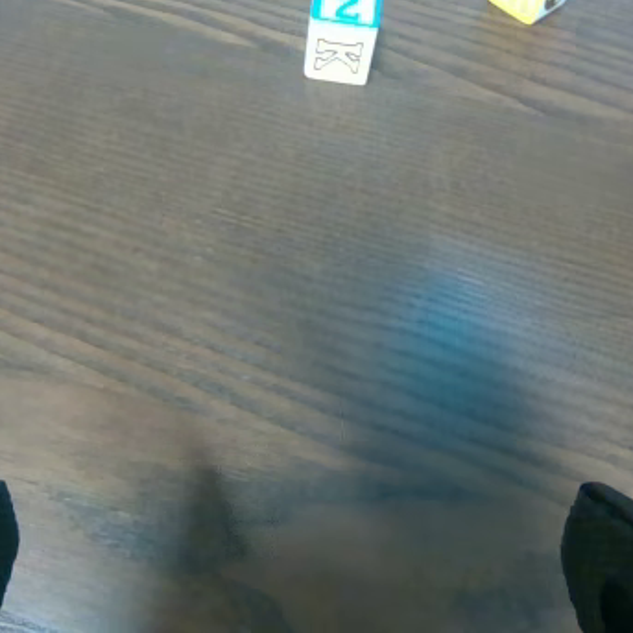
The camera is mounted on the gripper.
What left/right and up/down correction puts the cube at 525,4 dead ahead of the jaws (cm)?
The offset is 12.1 centimeters to the right and 7.5 centimeters up.
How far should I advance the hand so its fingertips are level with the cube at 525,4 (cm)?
The cube at 525,4: 26.7 centimeters.
